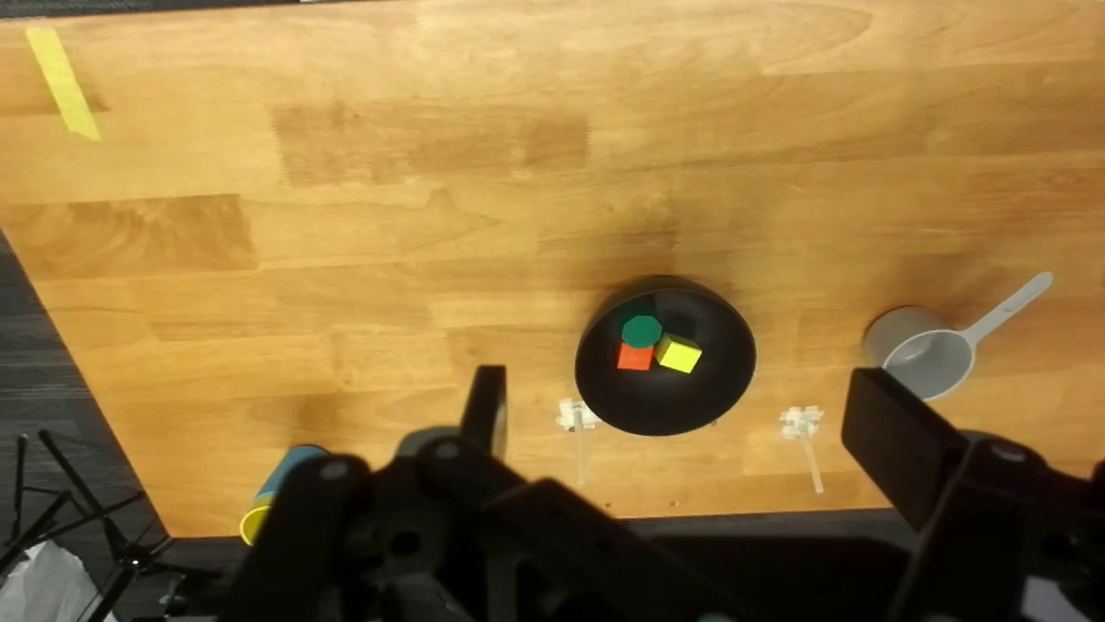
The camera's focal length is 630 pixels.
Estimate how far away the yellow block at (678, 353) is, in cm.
63.0
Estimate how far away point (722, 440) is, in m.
0.732
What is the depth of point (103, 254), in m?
0.609
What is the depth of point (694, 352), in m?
0.636
